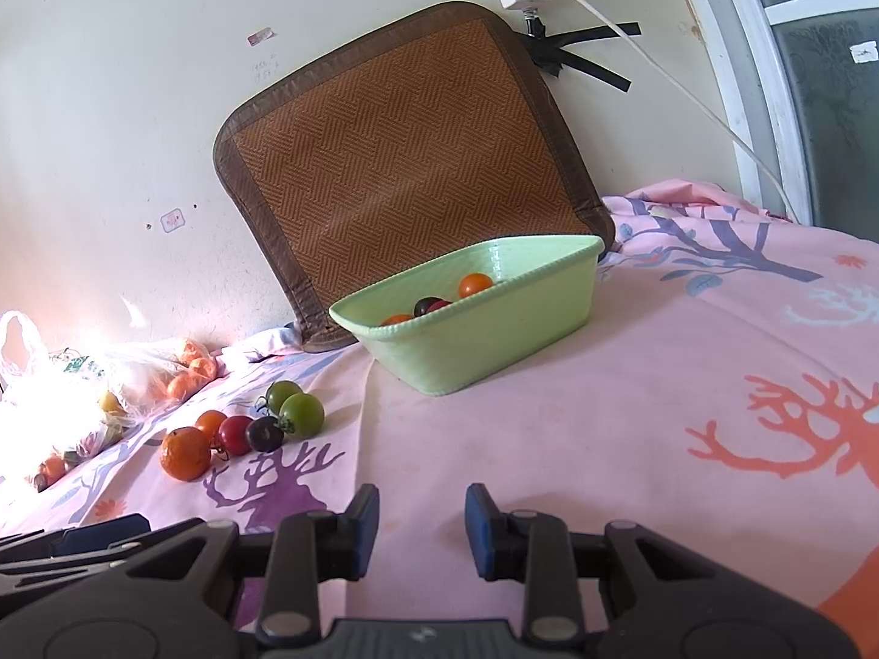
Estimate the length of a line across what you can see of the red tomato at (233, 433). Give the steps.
Real span ~ 2.7 cm
Edge pixels: (233, 455), (234, 415)
Span in the image = sqrt((234 - 233)**2 + (455 - 415)**2) = 40 px
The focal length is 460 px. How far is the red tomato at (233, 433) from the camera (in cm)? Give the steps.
Depth = focal length * real span / span in the image = 460 * 2.7 / 40 = 31.1 cm
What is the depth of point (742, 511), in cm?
12.1
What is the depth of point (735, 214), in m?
0.39
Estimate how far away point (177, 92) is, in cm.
41.5
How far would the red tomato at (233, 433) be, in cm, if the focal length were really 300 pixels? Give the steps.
Depth = focal length * real span / span in the image = 300 * 2.7 / 40 = 20.2 cm
